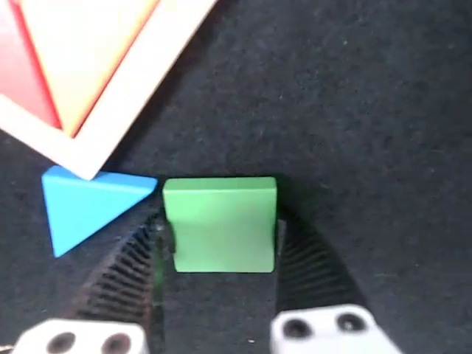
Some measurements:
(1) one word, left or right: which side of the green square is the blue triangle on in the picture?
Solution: left
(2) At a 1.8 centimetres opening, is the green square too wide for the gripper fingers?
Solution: yes
